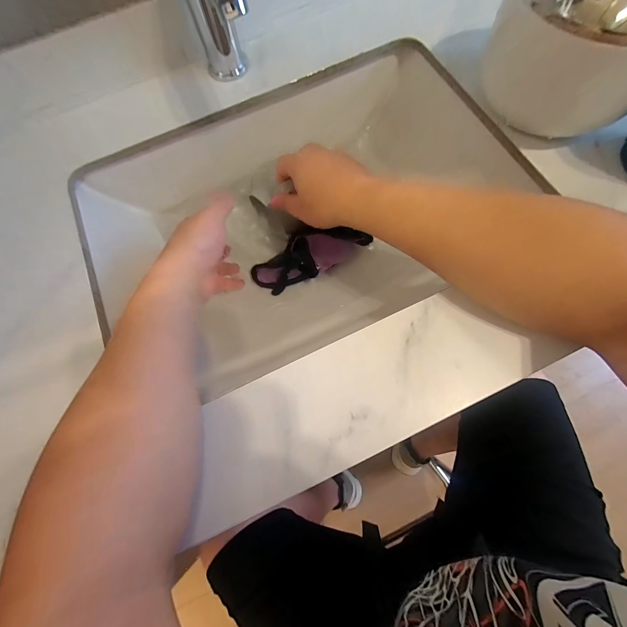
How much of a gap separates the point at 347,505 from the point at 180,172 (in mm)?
864

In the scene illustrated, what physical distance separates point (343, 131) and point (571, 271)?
38.2cm

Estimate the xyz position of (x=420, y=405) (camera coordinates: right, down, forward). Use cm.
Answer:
(8.4, 7.2, 22.6)

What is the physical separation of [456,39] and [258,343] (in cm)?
42.3

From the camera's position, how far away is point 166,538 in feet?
0.589

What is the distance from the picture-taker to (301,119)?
0.432 m

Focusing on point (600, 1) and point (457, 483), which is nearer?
point (600, 1)

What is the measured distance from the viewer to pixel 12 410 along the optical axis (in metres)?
0.264

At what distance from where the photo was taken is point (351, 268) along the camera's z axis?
38.0 cm

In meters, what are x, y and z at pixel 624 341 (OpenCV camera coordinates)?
(0.197, 0.018, 0.183)

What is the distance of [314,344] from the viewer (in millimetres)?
337

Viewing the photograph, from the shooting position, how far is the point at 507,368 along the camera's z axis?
233mm

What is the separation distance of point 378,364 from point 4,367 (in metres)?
0.334

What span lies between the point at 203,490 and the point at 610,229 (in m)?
0.323

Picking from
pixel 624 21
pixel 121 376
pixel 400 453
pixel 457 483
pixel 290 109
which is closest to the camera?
pixel 121 376

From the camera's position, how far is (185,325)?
245 mm

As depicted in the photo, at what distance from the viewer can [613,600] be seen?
17.4cm

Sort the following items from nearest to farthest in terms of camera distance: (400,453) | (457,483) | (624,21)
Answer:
(624,21), (457,483), (400,453)

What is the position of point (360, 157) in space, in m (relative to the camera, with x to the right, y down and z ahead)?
(0.076, -0.249, 0.464)

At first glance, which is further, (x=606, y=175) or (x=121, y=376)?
(x=606, y=175)

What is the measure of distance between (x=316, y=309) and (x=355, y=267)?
0.075 metres

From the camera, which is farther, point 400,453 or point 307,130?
point 400,453

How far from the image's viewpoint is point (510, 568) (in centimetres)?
23.8
